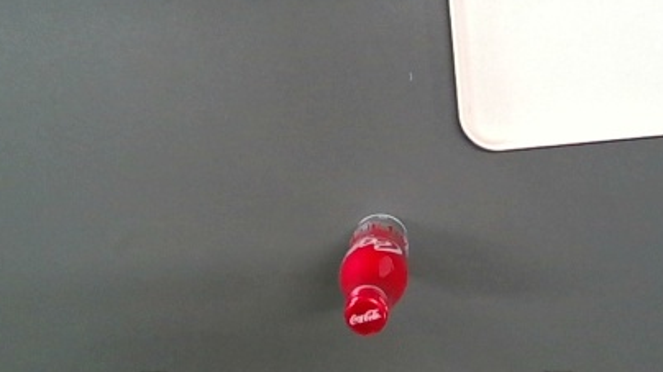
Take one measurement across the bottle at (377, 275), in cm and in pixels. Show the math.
Real span ≈ 5.2 cm
Edge pixels: (340, 275), (407, 275)
Span in pixels = 407 - 340 = 67 px
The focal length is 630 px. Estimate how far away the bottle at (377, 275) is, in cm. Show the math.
Distance from the camera = focal length * real span / span in pixels = 630 * 5.2 / 67 = 48.9 cm
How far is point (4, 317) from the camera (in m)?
0.61
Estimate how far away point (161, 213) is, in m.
0.59
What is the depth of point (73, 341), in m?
0.61
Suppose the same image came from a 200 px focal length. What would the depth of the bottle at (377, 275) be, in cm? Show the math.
Distance from the camera = focal length * real span / span in pixels = 200 * 5.2 / 67 = 15.5 cm
